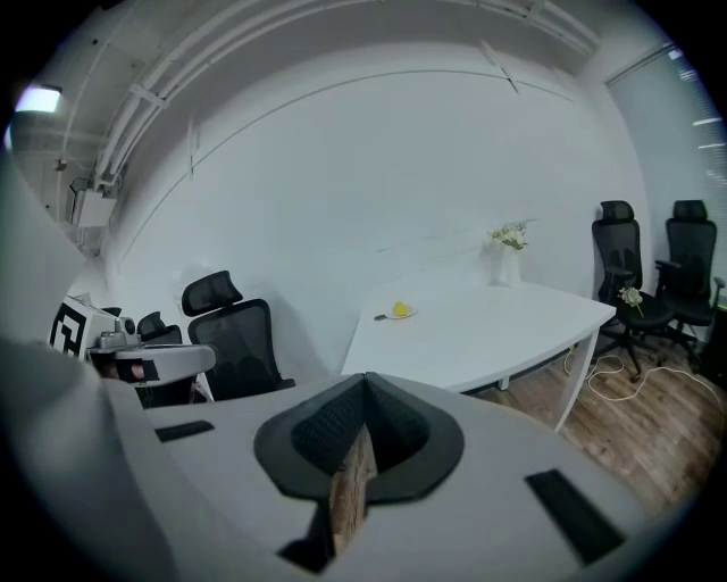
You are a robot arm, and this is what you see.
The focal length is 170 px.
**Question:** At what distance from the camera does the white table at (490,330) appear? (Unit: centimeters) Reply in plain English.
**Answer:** The white table at (490,330) appears at a camera distance of 45.8 cm.

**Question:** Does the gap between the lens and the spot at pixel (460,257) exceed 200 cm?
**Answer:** no

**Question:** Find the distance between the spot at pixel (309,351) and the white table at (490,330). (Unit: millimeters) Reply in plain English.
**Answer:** Taking depth into account, the spot at pixel (309,351) and the white table at (490,330) are 989 mm apart.

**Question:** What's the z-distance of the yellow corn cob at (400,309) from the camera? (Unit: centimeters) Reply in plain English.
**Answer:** Looking through the camera, the yellow corn cob at (400,309) is about 79.8 cm away.

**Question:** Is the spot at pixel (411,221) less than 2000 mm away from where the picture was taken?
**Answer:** yes

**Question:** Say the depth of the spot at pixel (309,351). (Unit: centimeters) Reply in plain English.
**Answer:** The spot at pixel (309,351) appears at a camera distance of 104.7 cm.

